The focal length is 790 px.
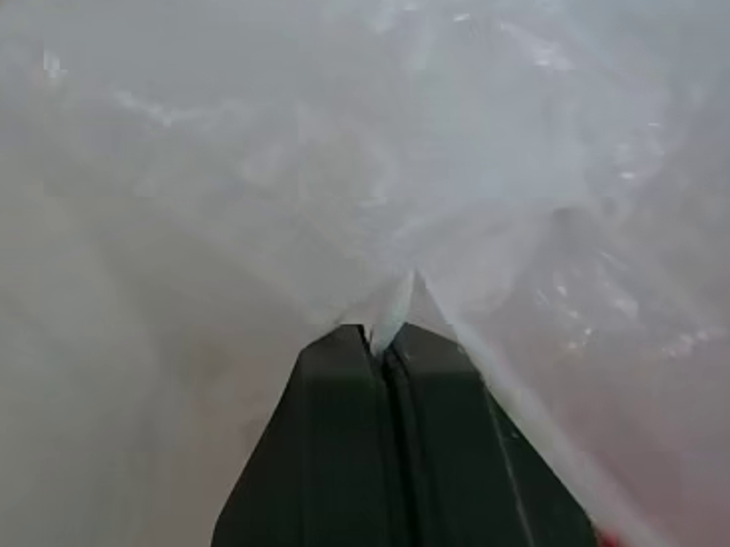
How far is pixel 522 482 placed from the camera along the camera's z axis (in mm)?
65

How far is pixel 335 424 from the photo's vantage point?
6.8cm

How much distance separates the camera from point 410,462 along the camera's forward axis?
0.219 feet

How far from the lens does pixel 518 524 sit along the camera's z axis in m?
0.061

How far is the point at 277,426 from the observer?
7.2cm

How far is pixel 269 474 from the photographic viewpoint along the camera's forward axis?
0.066m

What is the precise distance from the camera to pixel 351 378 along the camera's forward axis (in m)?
0.074

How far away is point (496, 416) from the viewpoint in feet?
0.232
